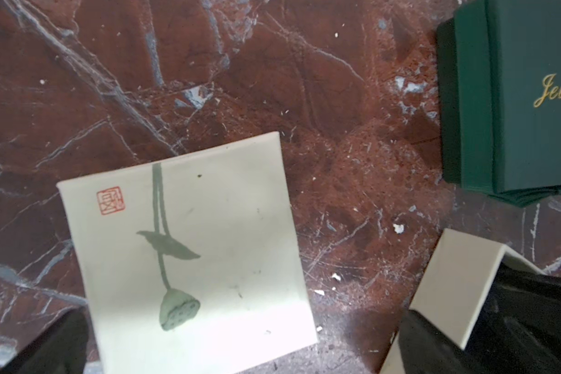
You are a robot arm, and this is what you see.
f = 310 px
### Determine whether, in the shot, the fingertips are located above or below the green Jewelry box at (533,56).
Below

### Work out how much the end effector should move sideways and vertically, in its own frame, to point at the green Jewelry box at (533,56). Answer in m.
Right: 0.130 meters, up: 0.062 meters

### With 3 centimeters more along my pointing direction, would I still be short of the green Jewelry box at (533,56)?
Yes

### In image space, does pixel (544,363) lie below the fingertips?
Yes

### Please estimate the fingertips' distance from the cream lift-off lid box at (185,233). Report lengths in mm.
42 millimeters

